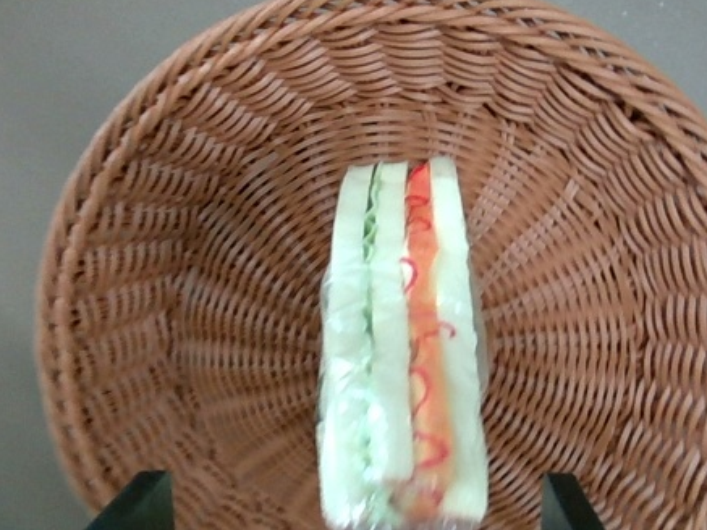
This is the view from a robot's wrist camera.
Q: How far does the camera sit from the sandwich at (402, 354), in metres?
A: 0.197
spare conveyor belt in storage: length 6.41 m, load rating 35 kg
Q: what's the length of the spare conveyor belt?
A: The spare conveyor belt is 6.41 m long.
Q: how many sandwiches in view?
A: Just one.
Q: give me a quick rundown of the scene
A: A sandwich in clear wrap sits in a round brown woven basket, with green and orange-red fillings showing between the white bread layers. The basket is on a plain grey surface. Two dark gripper tips show at the bottom edge of the photo.
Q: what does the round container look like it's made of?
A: It looks like woven wicker or a similar rattan-like material.
